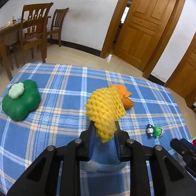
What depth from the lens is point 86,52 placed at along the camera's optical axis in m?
1.700

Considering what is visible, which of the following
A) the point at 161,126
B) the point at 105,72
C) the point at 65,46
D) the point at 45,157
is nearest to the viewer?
the point at 45,157

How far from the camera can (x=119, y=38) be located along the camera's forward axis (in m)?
1.610

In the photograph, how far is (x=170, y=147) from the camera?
0.142 metres

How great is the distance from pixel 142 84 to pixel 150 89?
0.108 feet

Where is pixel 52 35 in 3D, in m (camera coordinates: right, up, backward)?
(-1.114, 1.475, -1.640)

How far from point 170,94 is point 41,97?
44.0cm

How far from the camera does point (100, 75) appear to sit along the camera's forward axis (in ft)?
0.847

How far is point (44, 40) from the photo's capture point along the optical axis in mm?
980

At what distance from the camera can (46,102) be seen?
16.3 centimetres

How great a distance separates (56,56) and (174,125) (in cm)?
177.3

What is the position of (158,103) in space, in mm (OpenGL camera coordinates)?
(181, -16, -236)

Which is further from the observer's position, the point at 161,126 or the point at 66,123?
the point at 161,126

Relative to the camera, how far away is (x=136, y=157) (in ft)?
0.173

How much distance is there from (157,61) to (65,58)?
1.578m

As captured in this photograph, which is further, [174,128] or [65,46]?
[65,46]

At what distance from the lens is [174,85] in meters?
1.485
